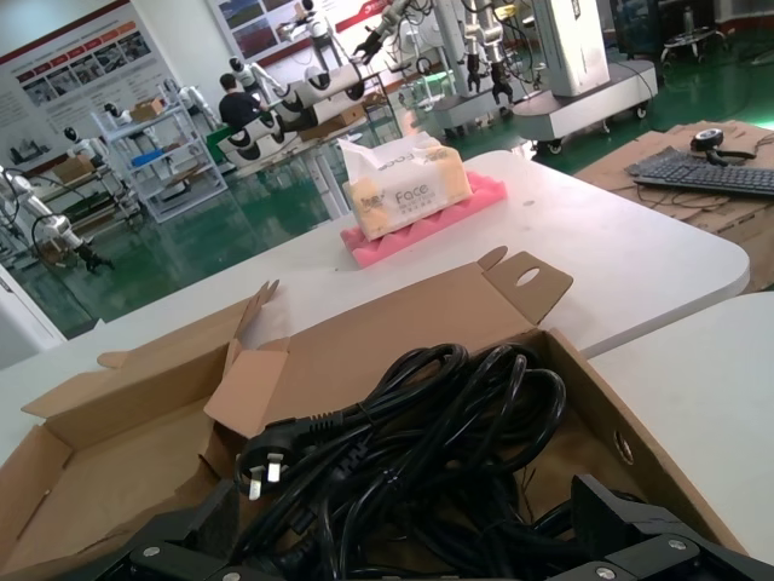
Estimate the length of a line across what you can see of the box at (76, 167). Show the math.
Physical size ≈ 46.8 cm
Edge pixels: (57, 176), (90, 161)
Size in pixels = √((90 − 57)² + (176 − 161)²) = 36 px
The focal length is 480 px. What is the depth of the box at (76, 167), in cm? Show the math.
Depth = focal length × physical size / size in pixels = 480 × 46.8 / 36 = 624.0 cm
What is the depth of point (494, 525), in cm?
24.0
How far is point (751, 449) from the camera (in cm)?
25.6
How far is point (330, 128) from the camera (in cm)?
185.3
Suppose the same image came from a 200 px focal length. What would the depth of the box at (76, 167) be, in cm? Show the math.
Depth = focal length × physical size / size in pixels = 200 × 46.8 / 36 = 260.0 cm
